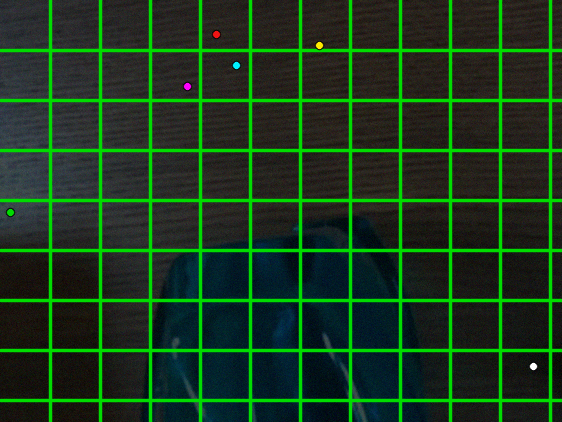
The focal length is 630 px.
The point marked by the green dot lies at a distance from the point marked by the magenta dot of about 3.0 inches.
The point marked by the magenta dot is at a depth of 8.3 inches.
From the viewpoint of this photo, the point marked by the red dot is 8.2 inches away.
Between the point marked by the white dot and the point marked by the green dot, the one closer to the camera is the point marked by the white dot.
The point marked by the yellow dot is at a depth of 8.0 inches.
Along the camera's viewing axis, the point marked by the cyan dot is 8.2 inches out.
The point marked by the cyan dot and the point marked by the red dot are 0.5 inches apart.
